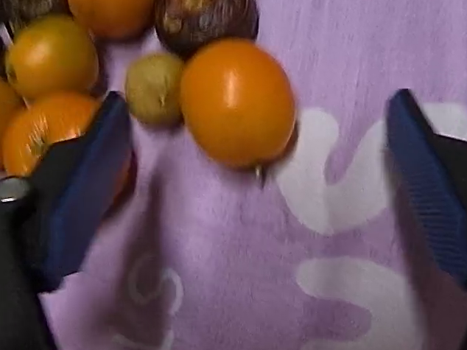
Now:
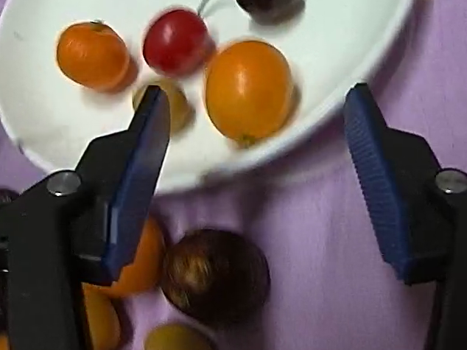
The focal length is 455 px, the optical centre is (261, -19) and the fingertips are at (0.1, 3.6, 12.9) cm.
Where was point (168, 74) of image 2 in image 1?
out of view
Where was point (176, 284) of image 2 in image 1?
[170, 13]
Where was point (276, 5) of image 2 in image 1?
out of view
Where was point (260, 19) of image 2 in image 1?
out of view
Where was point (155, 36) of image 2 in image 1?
out of view
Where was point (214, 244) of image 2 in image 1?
out of view
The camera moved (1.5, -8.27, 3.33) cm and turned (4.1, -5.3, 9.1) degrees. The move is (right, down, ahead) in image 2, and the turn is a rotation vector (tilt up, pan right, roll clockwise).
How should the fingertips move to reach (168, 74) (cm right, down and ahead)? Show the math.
In image 1: out of view, so can't triangulate
Depth by eye ≈ 20.6 cm
Right of the camera ≈ -4.4 cm
Down from the camera ≈ 4.3 cm
From the fingertips = (right, down, depth) − fingertips = (-4.4, 4.3, 20.6) − (0.1, 3.6, 12.9) = (-4.5, 0.7, 7.7) cm
If I closed now, would that point be between the fingertips? no
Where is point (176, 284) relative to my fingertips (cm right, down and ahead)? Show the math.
In image 1: (170, 13)
Lens distortion: too large to triangulate
Depth by eye ≈ 13.5 cm
Right of the camera ≈ -3.1 cm
Down from the camera ≈ 10.9 cm
From the fingertips = (right, down, depth) − fingertips = (-3.1, 10.9, 13.5) − (0.1, 3.6, 12.9) = (-3.2, 7.3, 0.6) cm
If I closed now, would that point be between the fingertips? no
